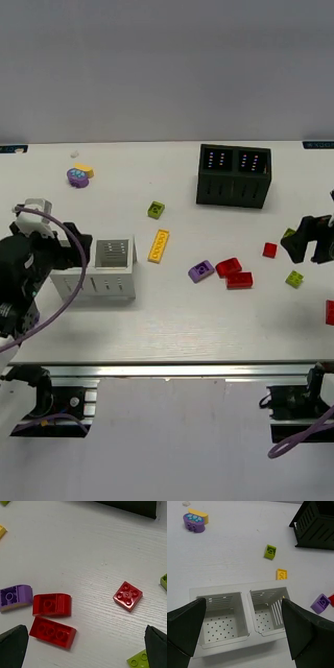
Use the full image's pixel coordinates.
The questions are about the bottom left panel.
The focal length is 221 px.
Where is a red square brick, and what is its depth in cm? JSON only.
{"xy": [127, 596], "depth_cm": 32.2}
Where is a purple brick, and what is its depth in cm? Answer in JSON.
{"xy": [14, 597], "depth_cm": 36.4}
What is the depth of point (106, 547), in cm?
36.8
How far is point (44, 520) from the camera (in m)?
0.409
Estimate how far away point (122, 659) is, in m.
0.320
